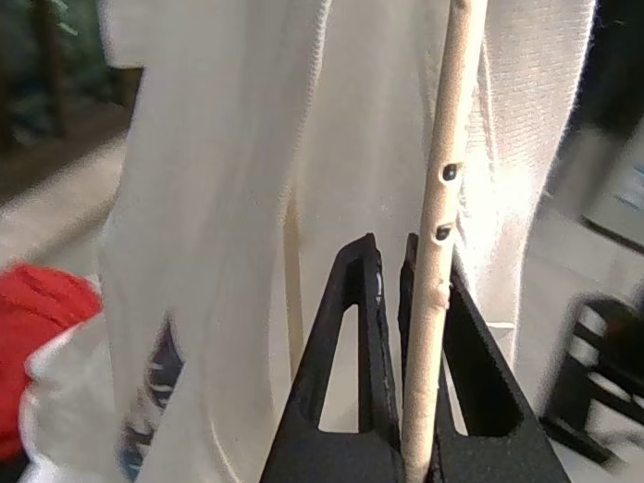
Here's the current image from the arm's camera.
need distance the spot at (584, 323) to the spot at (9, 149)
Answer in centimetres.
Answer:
Roughly 77.7 cm.
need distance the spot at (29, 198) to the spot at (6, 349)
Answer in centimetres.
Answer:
Roughly 34.2 cm.
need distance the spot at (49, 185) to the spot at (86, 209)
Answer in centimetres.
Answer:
Roughly 6.8 cm.
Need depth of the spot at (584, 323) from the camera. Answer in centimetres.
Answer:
Estimated at 60.9 cm.
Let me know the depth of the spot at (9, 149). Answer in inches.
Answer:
It's roughly 33.6 in from the lens.
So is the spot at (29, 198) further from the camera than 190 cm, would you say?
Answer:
No
